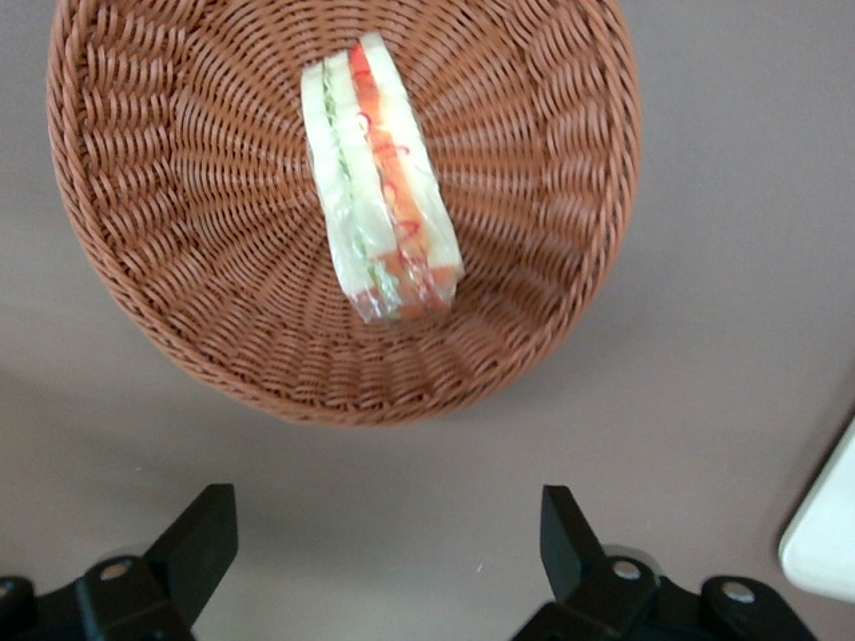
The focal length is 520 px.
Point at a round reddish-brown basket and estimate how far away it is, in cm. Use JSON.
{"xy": [162, 267], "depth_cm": 30.0}
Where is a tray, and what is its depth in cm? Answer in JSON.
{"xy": [822, 536], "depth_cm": 37.6}
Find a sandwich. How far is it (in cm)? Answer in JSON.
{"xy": [381, 200], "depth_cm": 21.0}
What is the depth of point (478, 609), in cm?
42.3
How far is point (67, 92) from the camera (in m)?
0.25
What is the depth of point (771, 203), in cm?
30.4
